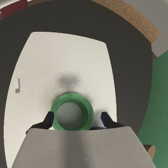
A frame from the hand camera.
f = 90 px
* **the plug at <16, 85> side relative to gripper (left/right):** left
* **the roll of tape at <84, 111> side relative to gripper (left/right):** right
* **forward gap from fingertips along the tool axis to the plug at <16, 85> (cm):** 12.1
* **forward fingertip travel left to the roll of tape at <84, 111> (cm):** 9.3
